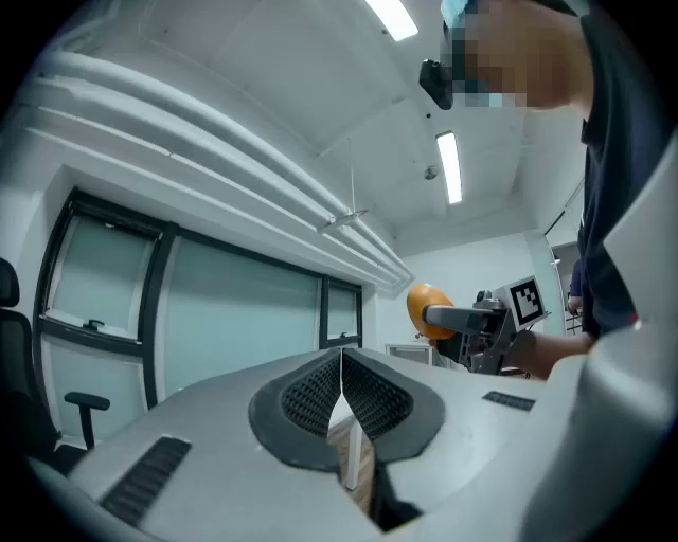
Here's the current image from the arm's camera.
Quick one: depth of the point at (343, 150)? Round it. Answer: about 2.0 meters
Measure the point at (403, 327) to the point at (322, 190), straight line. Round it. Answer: about 3.2 meters
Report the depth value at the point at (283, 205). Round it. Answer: about 1.1 meters
